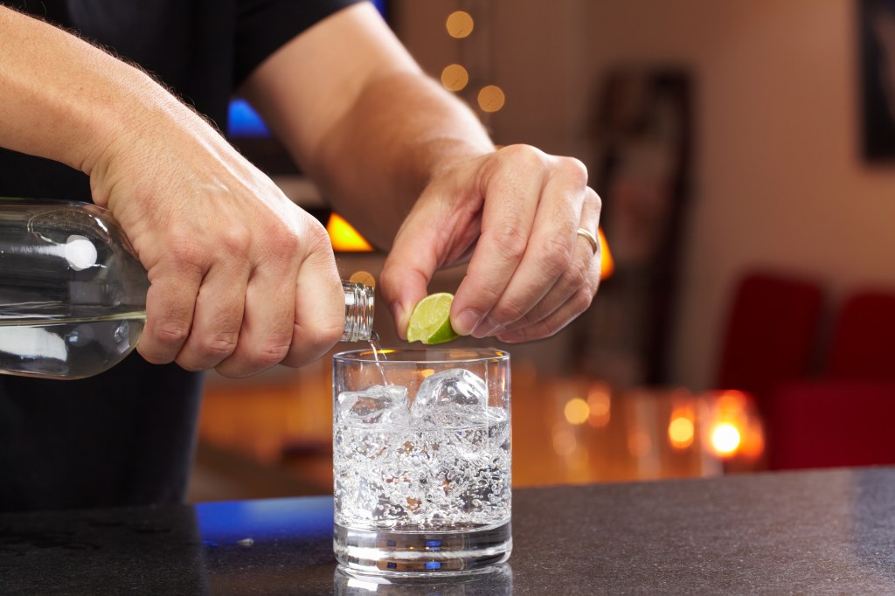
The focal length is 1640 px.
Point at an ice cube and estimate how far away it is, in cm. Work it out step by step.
Location: (451, 400)
Edge pixels: (411, 408), (487, 393)
Size in the image = √((487 - 411)² + (408 - 393)²) = 77 px
Real size ≈ 3.4 cm
Depth = focal length × real size / size in the image = 1640 × 3.4 / 77 = 72.4 cm
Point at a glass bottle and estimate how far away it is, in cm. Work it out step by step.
Location: (358, 311)
Edge pixels: (357, 282), (358, 341)
Size in the image = √((358 - 357)² + (341 - 282)²) = 59 px
Real size ≈ 2.8 cm
Depth = focal length × real size / size in the image = 1640 × 2.8 / 59 = 77.8 cm
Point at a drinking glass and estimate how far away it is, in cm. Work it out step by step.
Location: (420, 459)
Edge pixels: (420, 571), (422, 349)
Size in the image = √((422 - 420)² + (571 - 349)²) = 222 px
Real size ≈ 9.8 cm
Depth = focal length × real size / size in the image = 1640 × 9.8 / 222 = 72.4 cm
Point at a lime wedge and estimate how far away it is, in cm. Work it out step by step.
Location: (432, 320)
Edge pixels: (421, 341), (446, 292)
Size in the image = √((446 - 421)² + (341 - 292)²) = 55 px
Real size ≈ 2.6 cm
Depth = focal length × real size / size in the image = 1640 × 2.6 / 55 = 77.5 cm
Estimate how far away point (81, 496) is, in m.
1.032
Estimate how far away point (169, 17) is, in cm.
105.2
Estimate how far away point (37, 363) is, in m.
0.820
